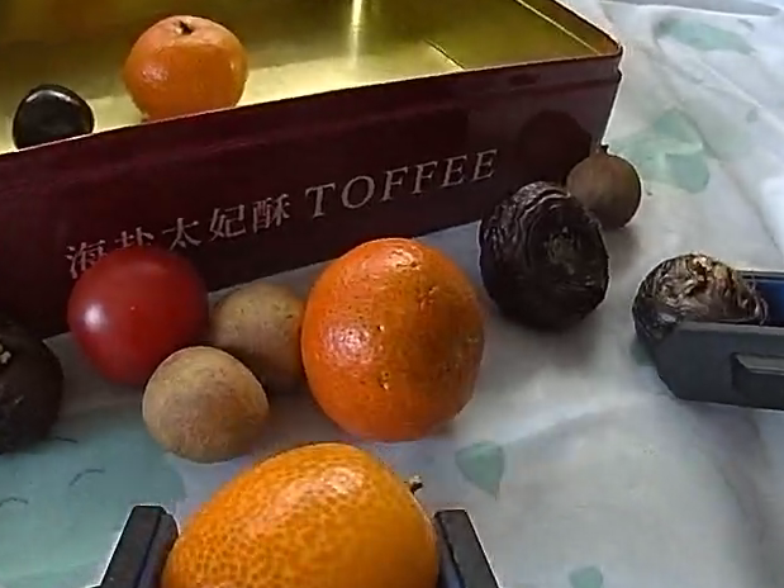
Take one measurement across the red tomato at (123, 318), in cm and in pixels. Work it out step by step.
Real size ~ 3.0 cm
Opposite edges: (82, 349), (194, 267)
Size in the image = sqrt((194 - 82)**2 + (349 - 267)**2) = 139 px
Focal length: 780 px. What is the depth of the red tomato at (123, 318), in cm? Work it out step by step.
Distance = focal length * real size / size in the image = 780 * 3.0 / 139 = 16.8 cm
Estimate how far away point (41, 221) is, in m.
0.163
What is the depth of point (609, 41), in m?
0.219
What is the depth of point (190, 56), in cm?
23.5
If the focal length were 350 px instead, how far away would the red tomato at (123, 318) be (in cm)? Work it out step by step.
Distance = focal length * real size / size in the image = 350 * 3.0 / 139 = 7.6 cm
